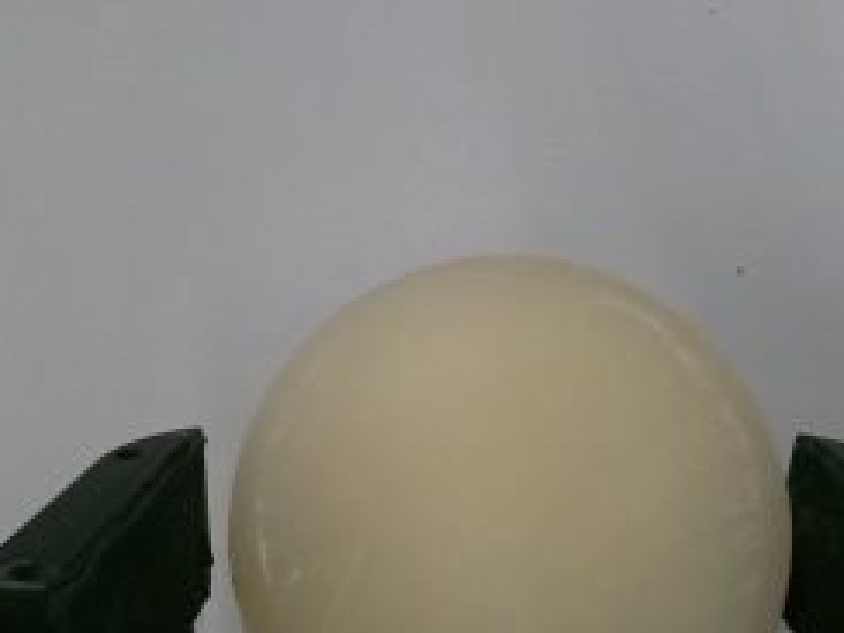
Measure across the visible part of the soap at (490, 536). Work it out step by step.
Physical size ≈ 6.0 cm
Edge pixels: (230, 536), (790, 536)
Apparent size = 790 - 230 = 560 px
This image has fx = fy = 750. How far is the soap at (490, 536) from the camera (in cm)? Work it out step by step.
Distance from the camera = focal length * physical size / apparent size = 750 * 6.0 / 560 = 8.0 cm
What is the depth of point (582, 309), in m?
0.09
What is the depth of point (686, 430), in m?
0.08
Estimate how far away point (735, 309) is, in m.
0.12
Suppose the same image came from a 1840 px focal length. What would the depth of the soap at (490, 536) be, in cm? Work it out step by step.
Distance from the camera = focal length * physical size / apparent size = 1840 * 6.0 / 560 = 19.7 cm
